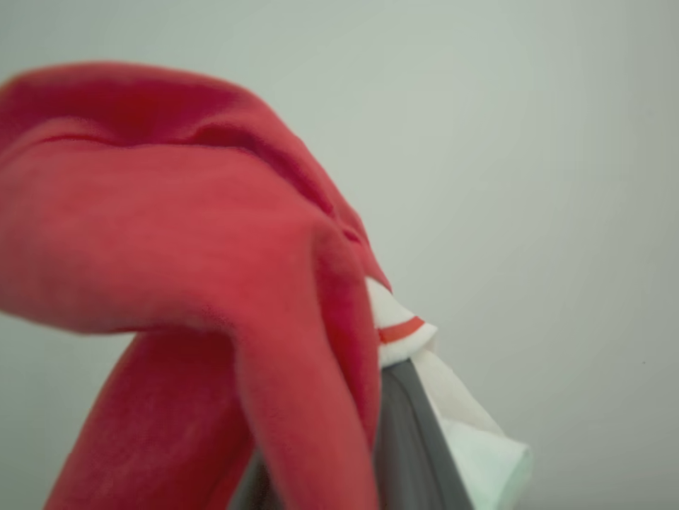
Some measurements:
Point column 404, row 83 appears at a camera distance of 51 cm.
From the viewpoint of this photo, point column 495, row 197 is 51 cm away.
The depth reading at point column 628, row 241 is 49 cm.
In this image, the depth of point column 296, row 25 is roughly 52 cm.
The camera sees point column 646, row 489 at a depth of 49 cm.
